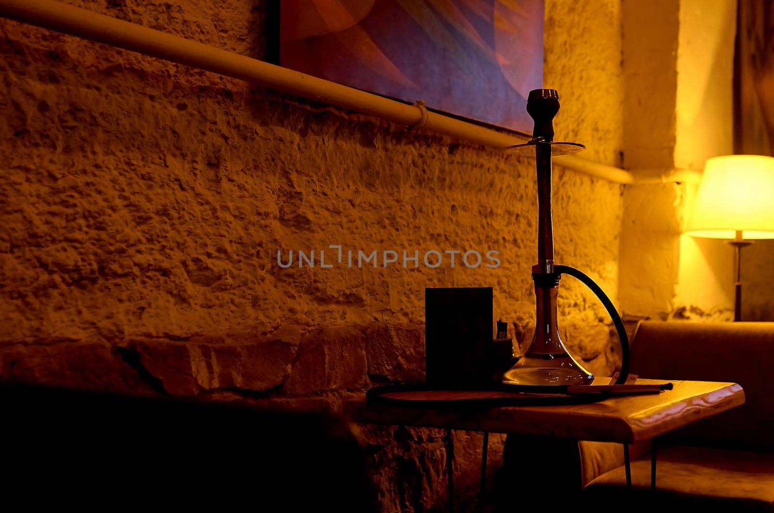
<question>Does the hookah hose at (611,313) measure less than 0.029 m from side to side?</question>
<answer>Yes</answer>
<question>Out of the lamp stand at (737,263) and the hookah stem at (545,234), which is closer in?</question>
<answer>hookah stem</answer>
<question>What's the overall length of the hookah stem at (545,234) (m)? Just the number.</question>
<answer>0.38</answer>
<question>What's the depth to the hookah hose at (611,313) (m)? Just the number.</question>
<answer>2.11</answer>
<question>How far off is the live edge table top at (573,416) from whoever took this picture (m)? Just the number.</question>
<answer>1.86</answer>
<question>Figure out the length of the live edge table top at (573,416). In m, please. Just the number.</question>
<answer>0.72</answer>
